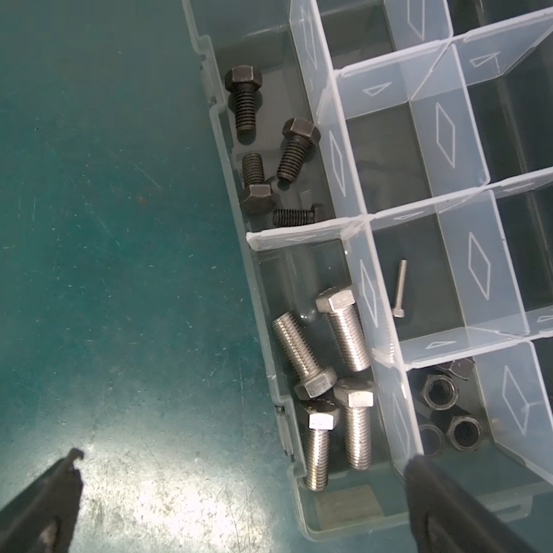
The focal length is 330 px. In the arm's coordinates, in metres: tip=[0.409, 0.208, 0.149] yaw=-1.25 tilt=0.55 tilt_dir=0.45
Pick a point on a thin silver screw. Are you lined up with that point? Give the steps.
Thin silver screw: pixel (402, 268)
Going straight down, the gripper lands at: (248, 381)
Gap right in the picture ≈ 0.102 m
Gap up in the picture ≈ 0.070 m
Picture right, in the arm's axes = (cos(yaw), sin(yaw)) = (cos(-1.25), sin(-1.25)) = (0.315, -0.949)
Picture up, in the arm's axes = (-sin(yaw), cos(yaw)) = (0.949, 0.315)
Move = gap right × picture right + gap up × picture up = 0.102 × (0.315, -0.949) + 0.070 × (0.949, 0.315) = (0.099, -0.075) m
Target = tip + move = (0.409, 0.208) + (0.099, -0.075) = (0.508, 0.133) m
Distance to move = √(0.099² + (-0.075)²) = 0.124 m
Lined up (within 0.02 m)? 0.124 ≥ 0.02, so no
